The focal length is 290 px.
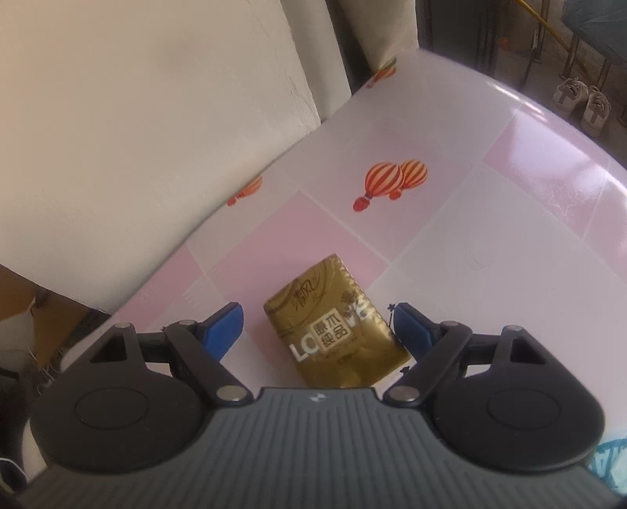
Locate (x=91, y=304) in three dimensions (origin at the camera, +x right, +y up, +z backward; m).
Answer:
(-0.223, -0.062, -0.215)

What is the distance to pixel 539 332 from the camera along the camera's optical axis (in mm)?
136

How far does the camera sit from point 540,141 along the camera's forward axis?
0.599 feet

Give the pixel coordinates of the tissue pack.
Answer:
(336, 333)

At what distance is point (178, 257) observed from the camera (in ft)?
0.754

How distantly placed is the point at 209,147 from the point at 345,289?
0.149m

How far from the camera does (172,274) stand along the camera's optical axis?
0.223m

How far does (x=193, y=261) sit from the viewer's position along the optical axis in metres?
0.224

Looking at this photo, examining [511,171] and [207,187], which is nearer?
[511,171]

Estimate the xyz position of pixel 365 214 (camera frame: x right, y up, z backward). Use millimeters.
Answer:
(31, 18, -203)

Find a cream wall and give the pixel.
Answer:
(137, 117)

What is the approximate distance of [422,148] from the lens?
21.2 cm

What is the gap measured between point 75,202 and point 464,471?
244 mm

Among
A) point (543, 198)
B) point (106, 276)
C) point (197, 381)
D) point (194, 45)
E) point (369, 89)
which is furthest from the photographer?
point (369, 89)

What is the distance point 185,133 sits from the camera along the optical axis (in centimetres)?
18.6

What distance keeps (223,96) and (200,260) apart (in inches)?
5.08

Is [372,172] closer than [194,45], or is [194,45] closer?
[194,45]

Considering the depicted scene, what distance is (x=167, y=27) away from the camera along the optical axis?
123mm

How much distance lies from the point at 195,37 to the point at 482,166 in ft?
0.723
